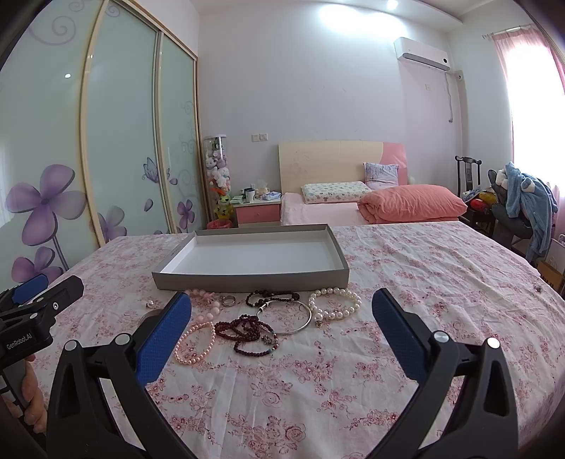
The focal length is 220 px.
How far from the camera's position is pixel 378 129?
6.984ft

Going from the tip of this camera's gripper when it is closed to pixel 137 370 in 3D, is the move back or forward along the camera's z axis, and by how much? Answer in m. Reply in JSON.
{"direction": "back", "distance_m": 0.077}

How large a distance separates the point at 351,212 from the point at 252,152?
50.14 inches

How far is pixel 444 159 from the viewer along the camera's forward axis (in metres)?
2.191

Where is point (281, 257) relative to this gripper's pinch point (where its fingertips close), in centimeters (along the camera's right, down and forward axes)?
(-0.2, 1.8, 29.3)

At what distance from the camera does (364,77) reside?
192.6cm

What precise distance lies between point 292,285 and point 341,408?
0.192m

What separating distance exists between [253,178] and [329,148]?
891 mm

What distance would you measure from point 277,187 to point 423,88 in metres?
2.355

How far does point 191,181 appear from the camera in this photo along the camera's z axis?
205.0cm

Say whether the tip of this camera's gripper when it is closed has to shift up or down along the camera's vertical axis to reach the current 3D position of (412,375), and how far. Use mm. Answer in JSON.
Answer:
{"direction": "down", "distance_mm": 19}

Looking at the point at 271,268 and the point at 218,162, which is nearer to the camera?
the point at 271,268

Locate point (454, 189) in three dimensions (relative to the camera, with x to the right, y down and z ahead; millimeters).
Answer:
(2419, -554, 2316)

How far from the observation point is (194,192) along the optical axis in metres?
2.108

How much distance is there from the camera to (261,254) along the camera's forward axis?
442mm

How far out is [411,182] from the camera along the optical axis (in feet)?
7.277

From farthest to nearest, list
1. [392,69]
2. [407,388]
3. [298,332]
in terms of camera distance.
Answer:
[392,69]
[298,332]
[407,388]

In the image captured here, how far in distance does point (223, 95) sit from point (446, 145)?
2.873m

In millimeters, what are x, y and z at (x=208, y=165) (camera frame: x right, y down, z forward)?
(-753, -659, 2097)

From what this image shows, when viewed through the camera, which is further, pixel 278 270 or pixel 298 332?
pixel 278 270

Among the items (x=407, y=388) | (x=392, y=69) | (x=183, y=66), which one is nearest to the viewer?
(x=407, y=388)

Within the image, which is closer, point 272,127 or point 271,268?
point 271,268

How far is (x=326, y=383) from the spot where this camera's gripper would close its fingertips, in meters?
0.126

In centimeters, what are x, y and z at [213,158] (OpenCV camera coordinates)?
(-70.2, -72.4, 208.1)

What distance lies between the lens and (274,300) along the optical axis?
0.301 meters

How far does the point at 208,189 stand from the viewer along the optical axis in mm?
2393

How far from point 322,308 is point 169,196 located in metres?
1.656
